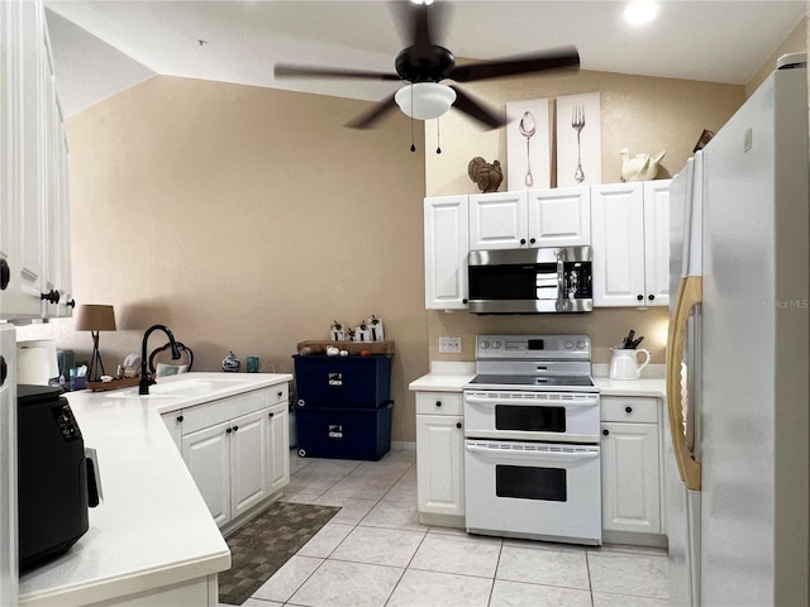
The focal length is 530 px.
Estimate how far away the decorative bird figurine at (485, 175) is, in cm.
355.9
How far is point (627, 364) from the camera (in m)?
3.287
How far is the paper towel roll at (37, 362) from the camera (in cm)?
246.5
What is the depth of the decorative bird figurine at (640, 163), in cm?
331.1
